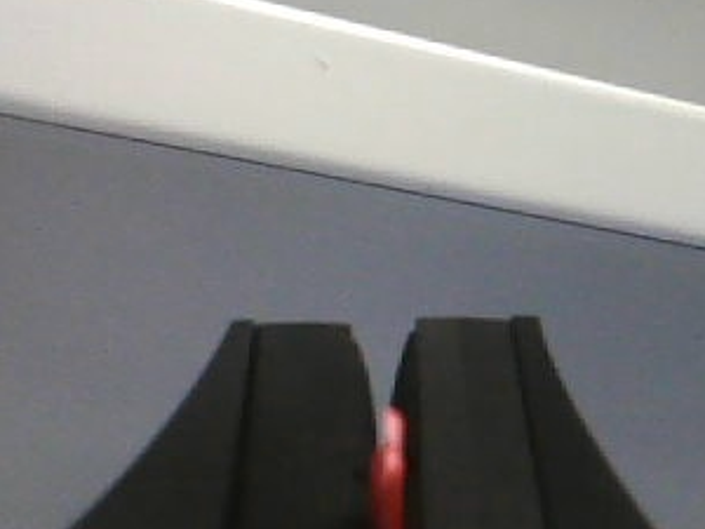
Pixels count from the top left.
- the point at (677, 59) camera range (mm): 565
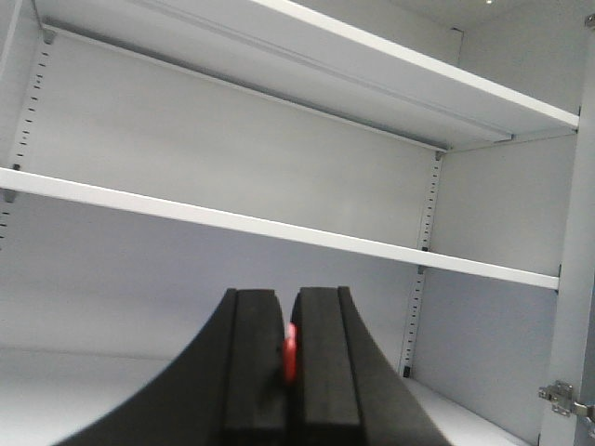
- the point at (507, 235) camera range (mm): 870
